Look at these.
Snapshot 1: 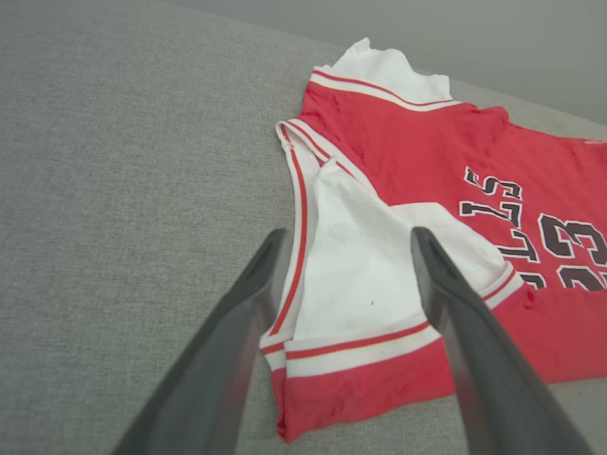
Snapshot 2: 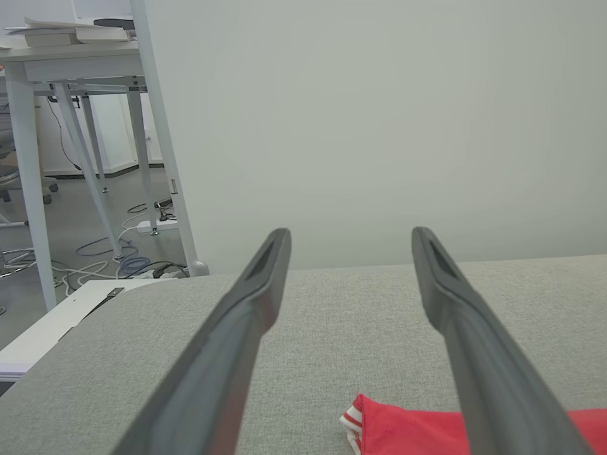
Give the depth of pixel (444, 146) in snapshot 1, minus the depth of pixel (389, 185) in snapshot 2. -41.4 centimeters
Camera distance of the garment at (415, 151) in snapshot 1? approximately 24.9 centimeters
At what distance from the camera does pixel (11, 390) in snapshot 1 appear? approximately 14.1 centimeters
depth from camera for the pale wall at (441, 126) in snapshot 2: approximately 60.1 centimeters
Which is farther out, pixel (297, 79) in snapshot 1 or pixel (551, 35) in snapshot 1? pixel (551, 35) in snapshot 1
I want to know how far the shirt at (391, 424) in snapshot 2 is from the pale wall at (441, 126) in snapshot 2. approximately 56.1 centimeters
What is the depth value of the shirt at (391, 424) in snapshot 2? approximately 22.6 centimeters
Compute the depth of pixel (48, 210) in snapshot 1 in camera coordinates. approximately 17.9 centimeters
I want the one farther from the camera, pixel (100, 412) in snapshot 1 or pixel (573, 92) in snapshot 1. pixel (573, 92) in snapshot 1
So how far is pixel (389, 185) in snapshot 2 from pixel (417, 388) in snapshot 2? approximately 46.8 centimeters
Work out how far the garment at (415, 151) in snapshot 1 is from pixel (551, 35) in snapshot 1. approximately 50.1 centimeters
